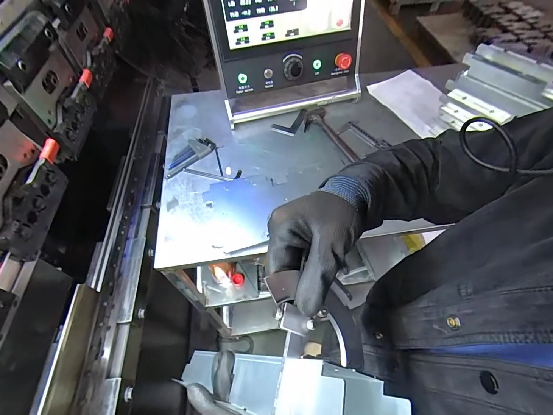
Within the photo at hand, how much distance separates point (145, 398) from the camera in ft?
3.901

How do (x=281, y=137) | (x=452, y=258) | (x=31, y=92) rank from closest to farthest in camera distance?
(x=452, y=258), (x=31, y=92), (x=281, y=137)

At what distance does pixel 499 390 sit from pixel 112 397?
1.940 feet

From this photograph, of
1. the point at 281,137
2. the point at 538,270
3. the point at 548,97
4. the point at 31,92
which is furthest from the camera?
the point at 281,137

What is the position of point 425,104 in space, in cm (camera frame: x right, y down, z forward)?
(46.2, -31.9, 86.6)

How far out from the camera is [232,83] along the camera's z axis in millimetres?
799

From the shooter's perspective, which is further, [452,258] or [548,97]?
[548,97]

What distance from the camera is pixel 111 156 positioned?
1082 millimetres

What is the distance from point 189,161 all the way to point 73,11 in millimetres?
383

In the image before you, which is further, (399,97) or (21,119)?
(399,97)

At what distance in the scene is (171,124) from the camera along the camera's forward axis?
0.887 metres

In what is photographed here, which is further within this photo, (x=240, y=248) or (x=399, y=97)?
(x=399, y=97)

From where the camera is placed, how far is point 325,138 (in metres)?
0.829

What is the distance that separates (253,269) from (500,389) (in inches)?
31.04

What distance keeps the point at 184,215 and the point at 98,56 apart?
394 mm

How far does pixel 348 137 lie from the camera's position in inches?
32.98

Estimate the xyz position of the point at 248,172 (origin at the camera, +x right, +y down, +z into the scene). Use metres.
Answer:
(-0.078, -0.099, 0.773)

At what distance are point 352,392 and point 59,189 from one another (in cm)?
50.2

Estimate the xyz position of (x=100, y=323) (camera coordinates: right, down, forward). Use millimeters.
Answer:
(-352, 232, 557)

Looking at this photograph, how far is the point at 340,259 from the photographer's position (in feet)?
0.771

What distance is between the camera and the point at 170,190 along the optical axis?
0.747 metres

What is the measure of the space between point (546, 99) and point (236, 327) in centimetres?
136.8

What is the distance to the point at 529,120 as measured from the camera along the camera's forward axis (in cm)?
30.4
